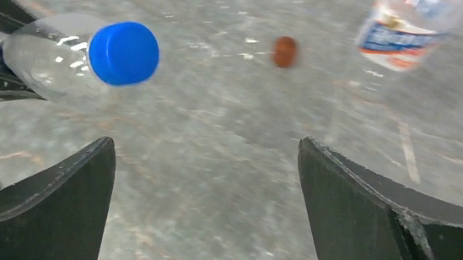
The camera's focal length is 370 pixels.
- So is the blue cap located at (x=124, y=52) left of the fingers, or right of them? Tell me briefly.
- Left, that's it.
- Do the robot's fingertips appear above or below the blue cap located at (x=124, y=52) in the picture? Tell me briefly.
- In the picture, the robot's fingertips are below the blue cap located at (x=124, y=52).
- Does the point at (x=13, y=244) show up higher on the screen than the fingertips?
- No.
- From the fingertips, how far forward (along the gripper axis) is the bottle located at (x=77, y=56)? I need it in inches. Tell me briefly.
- 2.2 inches from the fingertips.
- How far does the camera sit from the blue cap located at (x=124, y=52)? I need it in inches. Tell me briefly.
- About 6.4 inches from the camera.
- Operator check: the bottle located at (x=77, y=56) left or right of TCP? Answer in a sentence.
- The answer is left.
